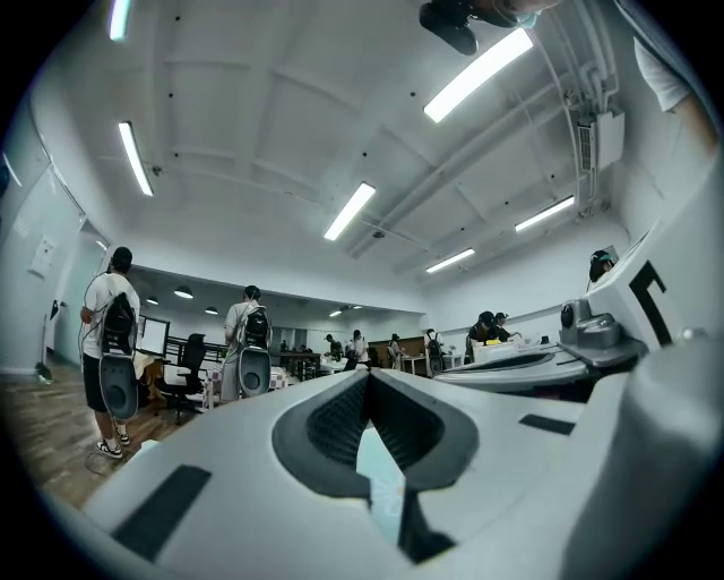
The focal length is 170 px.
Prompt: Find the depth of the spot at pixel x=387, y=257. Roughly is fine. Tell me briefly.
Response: Estimated at 4.5 metres.

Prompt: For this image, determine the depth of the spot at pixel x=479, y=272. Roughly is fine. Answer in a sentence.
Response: The depth is 4.1 metres.

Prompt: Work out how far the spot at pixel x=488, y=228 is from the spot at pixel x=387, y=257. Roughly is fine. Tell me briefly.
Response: About 2.5 metres.

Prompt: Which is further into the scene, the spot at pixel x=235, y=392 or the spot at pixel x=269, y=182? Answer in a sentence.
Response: The spot at pixel x=269, y=182 is deeper.

